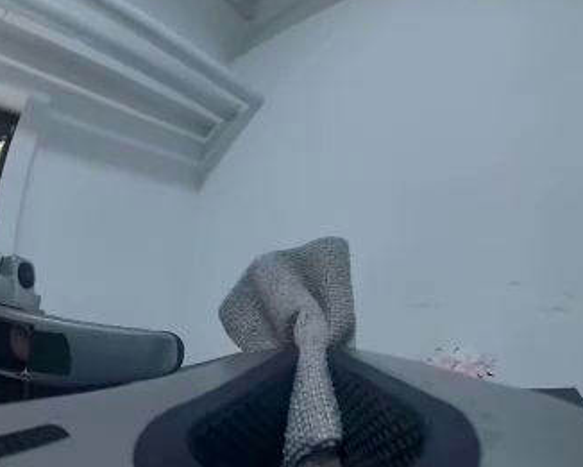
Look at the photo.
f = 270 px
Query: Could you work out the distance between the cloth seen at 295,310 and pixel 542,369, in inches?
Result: 36.5
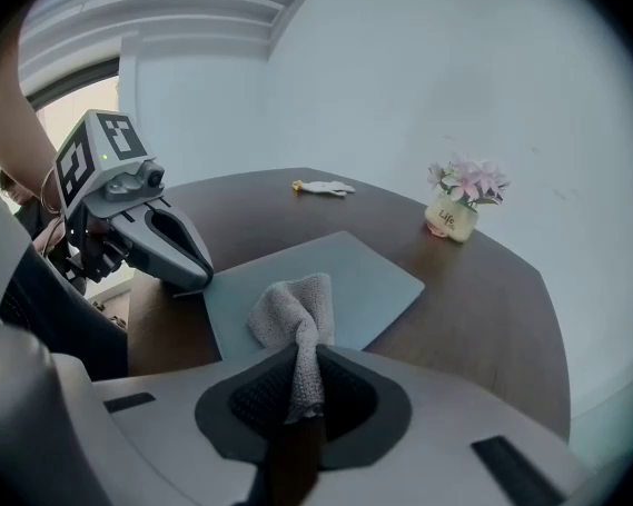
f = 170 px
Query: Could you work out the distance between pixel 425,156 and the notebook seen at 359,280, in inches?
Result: 24.1
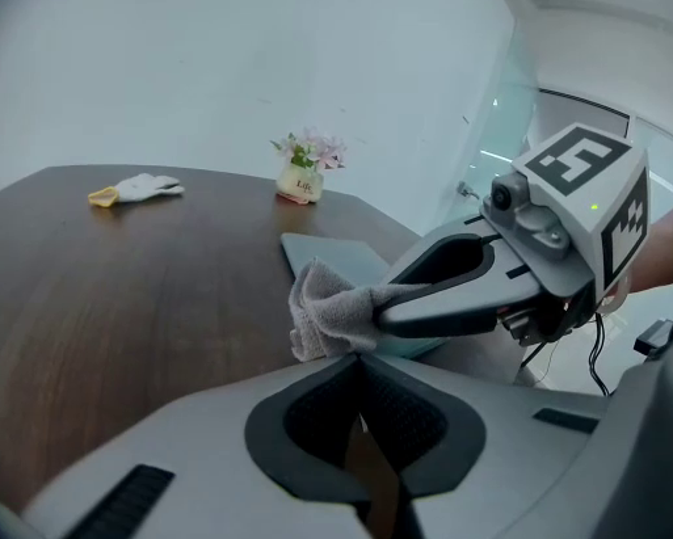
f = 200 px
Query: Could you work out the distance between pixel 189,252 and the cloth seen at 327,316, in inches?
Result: 8.2
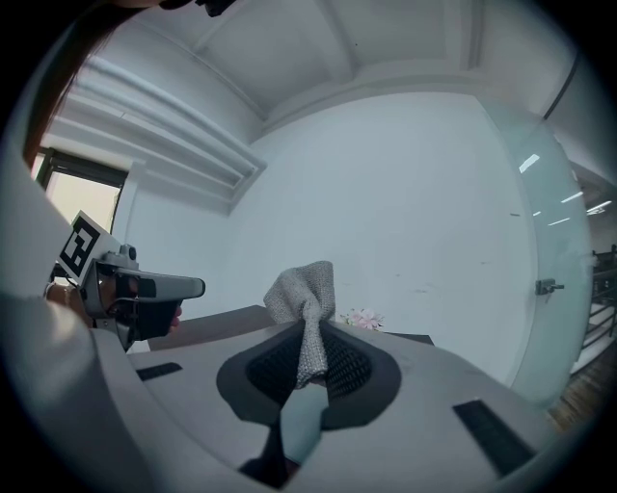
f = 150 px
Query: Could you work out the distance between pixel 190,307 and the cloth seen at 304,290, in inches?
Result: 58.6
